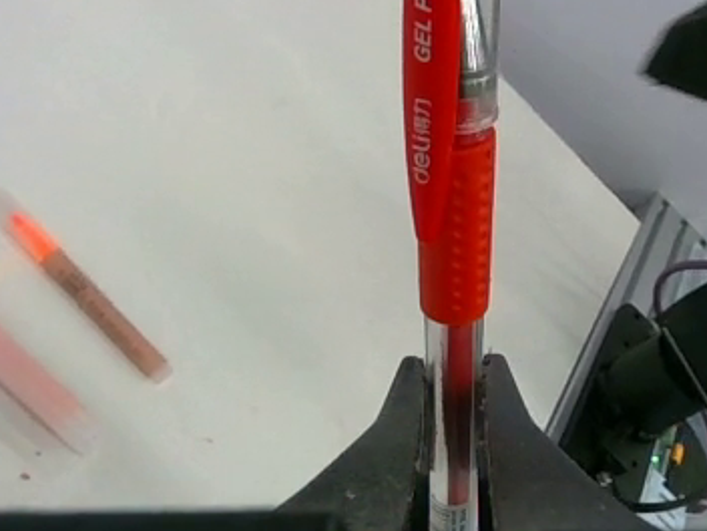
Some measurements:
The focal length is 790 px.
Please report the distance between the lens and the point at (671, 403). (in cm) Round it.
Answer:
52cm
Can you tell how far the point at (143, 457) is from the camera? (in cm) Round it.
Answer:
37cm
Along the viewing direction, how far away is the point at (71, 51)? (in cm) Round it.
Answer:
48cm
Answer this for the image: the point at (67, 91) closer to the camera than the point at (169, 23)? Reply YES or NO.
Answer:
YES
